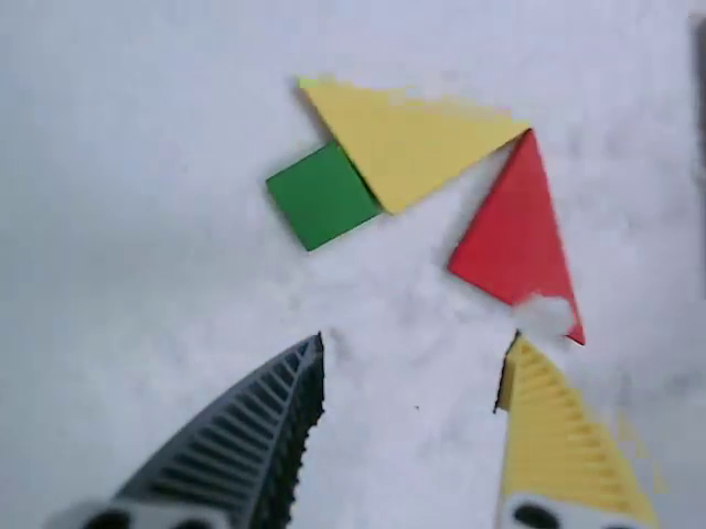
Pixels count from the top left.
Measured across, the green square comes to 0.036 meters.
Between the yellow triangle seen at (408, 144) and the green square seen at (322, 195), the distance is 0.041 meters.
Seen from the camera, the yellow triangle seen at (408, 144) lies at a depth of 0.202 meters.
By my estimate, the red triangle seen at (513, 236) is 0.207 meters from the camera.
